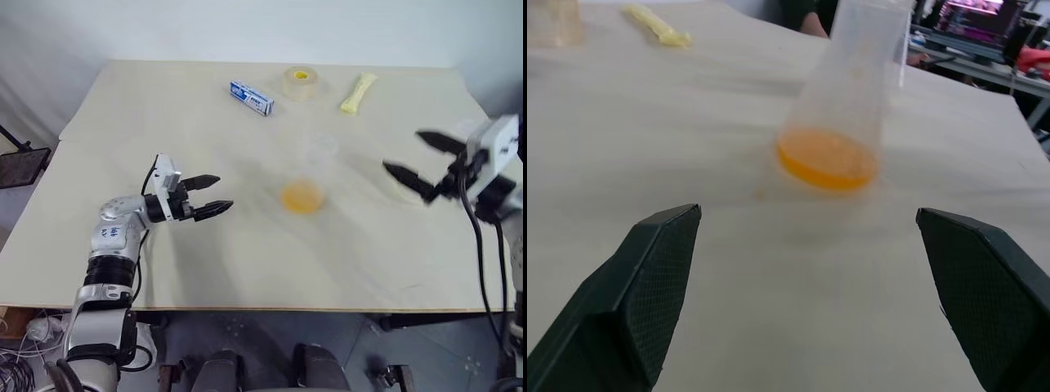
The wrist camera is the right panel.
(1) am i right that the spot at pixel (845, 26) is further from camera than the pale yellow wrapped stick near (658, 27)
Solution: No
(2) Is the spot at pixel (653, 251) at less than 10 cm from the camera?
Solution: Yes
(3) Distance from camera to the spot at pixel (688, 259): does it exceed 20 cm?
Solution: No
